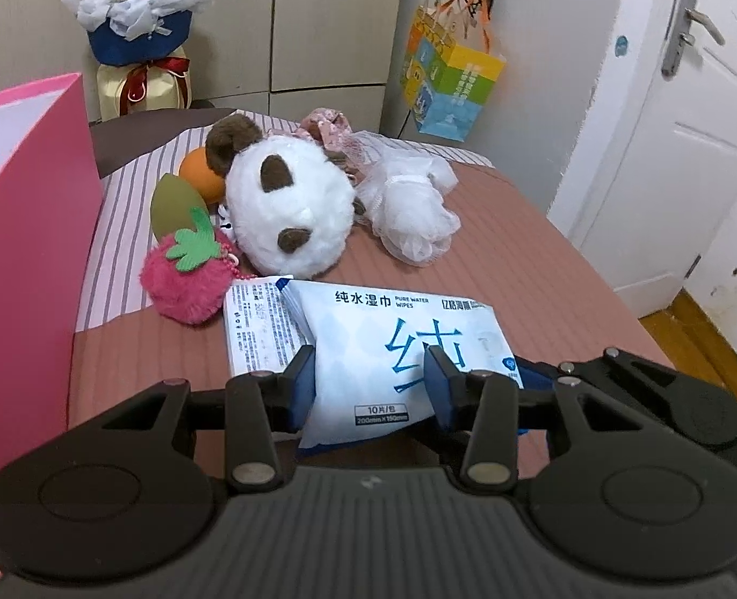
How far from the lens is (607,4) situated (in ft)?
1.296

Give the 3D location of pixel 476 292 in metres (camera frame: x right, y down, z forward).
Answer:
(0.072, -0.004, 0.261)

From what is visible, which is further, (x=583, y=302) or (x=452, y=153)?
(x=452, y=153)

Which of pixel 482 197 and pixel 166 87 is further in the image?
pixel 166 87

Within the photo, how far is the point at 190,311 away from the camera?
0.619 feet

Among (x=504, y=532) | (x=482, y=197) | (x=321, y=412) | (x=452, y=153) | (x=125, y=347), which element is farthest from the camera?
(x=452, y=153)

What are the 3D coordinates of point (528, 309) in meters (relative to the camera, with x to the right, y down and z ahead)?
(0.108, 0.008, 0.258)

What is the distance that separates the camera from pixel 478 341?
0.616 ft

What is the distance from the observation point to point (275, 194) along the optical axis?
0.652 ft

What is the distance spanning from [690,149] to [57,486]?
105.8cm

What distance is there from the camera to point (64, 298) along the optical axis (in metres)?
0.176

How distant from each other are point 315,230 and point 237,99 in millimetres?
853

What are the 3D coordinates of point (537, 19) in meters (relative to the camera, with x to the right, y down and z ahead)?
(0.298, -0.479, 0.524)

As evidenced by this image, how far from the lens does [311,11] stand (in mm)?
780

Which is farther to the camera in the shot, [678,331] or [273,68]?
[678,331]

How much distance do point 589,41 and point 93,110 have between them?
3.308 ft

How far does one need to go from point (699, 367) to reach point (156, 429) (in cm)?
165.6

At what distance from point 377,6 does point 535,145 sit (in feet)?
1.959

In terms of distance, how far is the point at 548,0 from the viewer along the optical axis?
1.604ft

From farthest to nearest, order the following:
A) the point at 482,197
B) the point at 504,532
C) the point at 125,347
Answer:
1. the point at 482,197
2. the point at 125,347
3. the point at 504,532

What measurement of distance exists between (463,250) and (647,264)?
0.971 m

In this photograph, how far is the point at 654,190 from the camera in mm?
704

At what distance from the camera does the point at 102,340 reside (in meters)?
0.188
